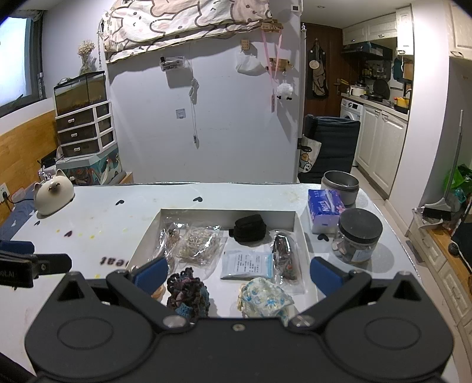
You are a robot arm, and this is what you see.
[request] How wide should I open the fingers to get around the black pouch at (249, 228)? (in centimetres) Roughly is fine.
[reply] 8cm
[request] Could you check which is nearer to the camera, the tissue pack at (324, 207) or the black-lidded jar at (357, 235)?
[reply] the black-lidded jar
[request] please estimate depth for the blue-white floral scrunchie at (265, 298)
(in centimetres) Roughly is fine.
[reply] 30cm
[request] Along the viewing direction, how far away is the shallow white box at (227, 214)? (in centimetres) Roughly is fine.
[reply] 49cm
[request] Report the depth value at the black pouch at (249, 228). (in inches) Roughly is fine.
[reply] 18in
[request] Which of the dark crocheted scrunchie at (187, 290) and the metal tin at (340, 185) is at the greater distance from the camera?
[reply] the metal tin
